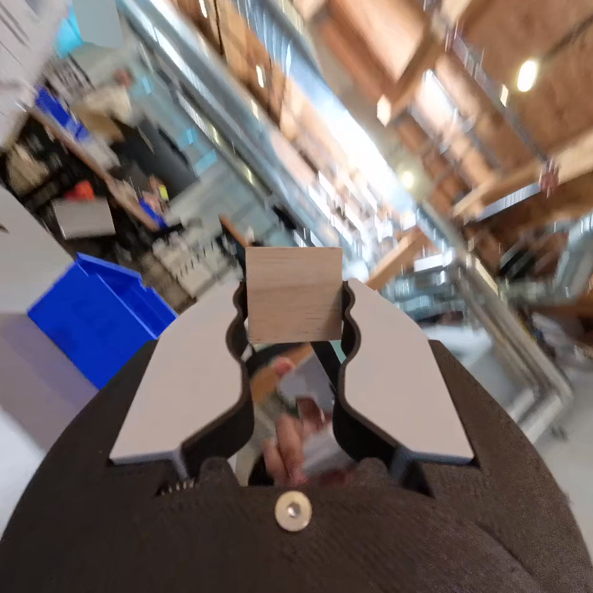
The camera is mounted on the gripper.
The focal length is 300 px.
<question>The point at column 556, row 108 is how far from the camera? Measure in meters.</question>
<answer>2.18</answer>
<question>Is the point at column 130, row 174 set back farther from the camera than the point at column 97, row 129?</question>
<answer>yep</answer>
<question>need distance the point at column 97, row 129 to the point at column 560, row 187
Measure in meters.</question>
<answer>3.71</answer>
<question>Find the distance between the point at column 379, row 205 and the camera. Measure in meters.</question>
<answer>3.21</answer>
<question>What's the straight distance from the point at column 132, row 538 over to the point at column 556, row 108? Measure in meters.</question>
<answer>3.15</answer>
<question>Depth estimate for the point at column 476, row 434, please. Measure in meters.</question>
<answer>0.06</answer>
